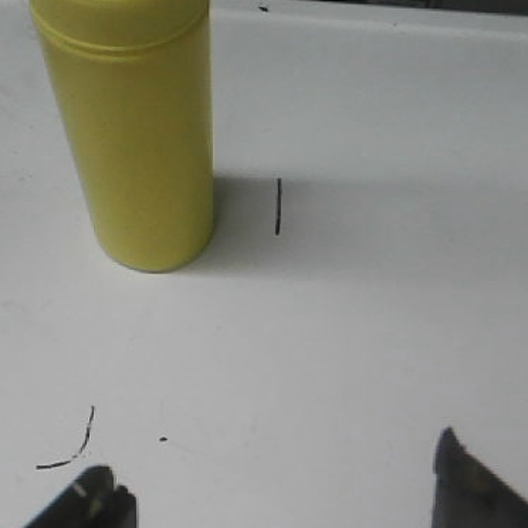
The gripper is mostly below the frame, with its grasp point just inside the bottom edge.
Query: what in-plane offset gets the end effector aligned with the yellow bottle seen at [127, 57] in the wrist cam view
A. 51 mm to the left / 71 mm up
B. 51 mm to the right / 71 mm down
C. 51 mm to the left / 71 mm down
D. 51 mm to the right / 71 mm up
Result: A.
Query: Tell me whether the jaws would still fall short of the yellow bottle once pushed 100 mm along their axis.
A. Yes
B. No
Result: A.
